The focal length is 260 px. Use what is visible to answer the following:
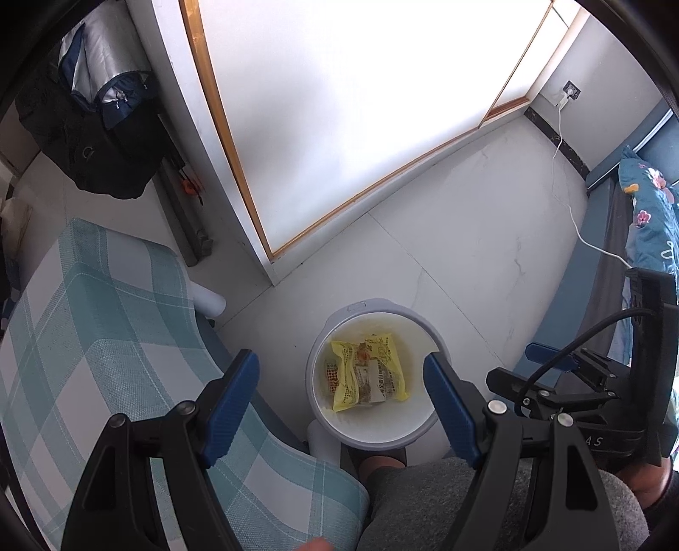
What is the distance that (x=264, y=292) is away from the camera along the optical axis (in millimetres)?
546

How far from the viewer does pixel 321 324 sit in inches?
21.15

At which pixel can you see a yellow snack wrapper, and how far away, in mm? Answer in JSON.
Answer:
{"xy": [369, 373], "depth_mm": 470}

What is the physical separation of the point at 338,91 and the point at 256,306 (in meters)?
0.436

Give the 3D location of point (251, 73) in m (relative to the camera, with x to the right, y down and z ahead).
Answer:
(-0.071, -0.176, 0.149)

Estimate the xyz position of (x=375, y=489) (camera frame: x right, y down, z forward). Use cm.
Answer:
(5.1, 27.9, 28.3)

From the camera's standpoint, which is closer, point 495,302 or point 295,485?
point 295,485

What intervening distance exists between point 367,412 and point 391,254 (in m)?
0.353

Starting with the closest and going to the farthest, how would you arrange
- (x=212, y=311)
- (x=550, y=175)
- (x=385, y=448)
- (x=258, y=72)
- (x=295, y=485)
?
1. (x=258, y=72)
2. (x=295, y=485)
3. (x=385, y=448)
4. (x=212, y=311)
5. (x=550, y=175)

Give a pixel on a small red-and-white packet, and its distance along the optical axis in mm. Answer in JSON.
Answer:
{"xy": [331, 376], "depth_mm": 431}

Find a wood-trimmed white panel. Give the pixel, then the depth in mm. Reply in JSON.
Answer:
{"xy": [340, 127], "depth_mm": 296}

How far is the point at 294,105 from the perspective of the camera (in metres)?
0.215

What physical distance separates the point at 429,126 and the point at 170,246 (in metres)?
0.694

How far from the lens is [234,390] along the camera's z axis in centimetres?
8.5

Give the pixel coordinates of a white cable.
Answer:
(576,227)

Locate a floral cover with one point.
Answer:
(654, 212)

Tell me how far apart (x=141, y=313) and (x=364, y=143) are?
383 mm

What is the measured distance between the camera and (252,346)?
0.512 metres

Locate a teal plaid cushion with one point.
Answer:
[106, 322]

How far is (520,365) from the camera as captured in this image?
1.658 feet

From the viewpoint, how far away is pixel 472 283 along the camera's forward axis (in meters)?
0.594

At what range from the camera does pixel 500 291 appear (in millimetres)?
596

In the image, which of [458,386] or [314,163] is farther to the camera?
[314,163]
